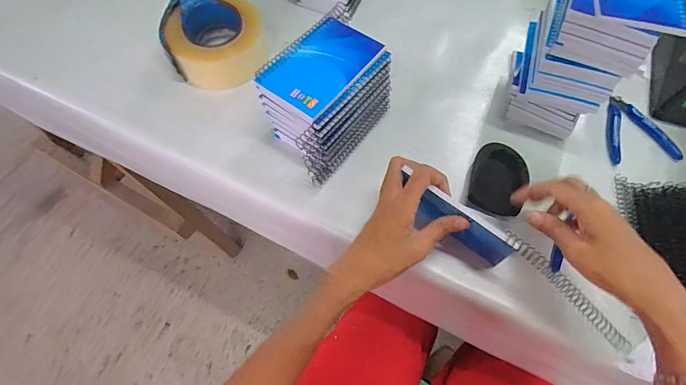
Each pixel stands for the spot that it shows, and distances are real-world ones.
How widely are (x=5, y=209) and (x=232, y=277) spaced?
2.484 ft

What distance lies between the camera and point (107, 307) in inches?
45.29

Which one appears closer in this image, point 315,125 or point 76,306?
point 315,125

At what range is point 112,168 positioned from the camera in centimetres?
108.6

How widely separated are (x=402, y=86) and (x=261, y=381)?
0.385 m

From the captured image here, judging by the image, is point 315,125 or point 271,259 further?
point 271,259

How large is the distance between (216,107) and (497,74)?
1.257 feet

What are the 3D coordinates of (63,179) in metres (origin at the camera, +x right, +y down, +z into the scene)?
(-0.915, -0.041, 1.332)

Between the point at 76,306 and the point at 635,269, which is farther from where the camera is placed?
the point at 76,306

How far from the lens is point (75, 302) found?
115.9 centimetres

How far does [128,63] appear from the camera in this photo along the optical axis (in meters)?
0.635

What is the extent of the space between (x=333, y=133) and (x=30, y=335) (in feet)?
3.886

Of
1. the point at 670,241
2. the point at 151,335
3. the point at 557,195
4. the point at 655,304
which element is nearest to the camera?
the point at 655,304

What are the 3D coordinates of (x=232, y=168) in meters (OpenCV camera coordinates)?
(-0.140, -0.030, 0.506)

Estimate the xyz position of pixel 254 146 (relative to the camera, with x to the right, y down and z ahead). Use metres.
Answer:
(-0.110, -0.058, 0.497)

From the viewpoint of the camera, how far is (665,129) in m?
0.478

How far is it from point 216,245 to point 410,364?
77.6 centimetres

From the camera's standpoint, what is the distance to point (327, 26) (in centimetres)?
45.0

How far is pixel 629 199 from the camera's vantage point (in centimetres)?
43.0

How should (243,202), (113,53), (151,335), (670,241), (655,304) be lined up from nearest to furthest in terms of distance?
(655,304), (670,241), (243,202), (113,53), (151,335)

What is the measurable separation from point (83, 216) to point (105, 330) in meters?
0.361

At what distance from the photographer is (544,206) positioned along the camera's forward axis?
0.388 meters

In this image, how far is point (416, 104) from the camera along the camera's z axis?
51.2cm
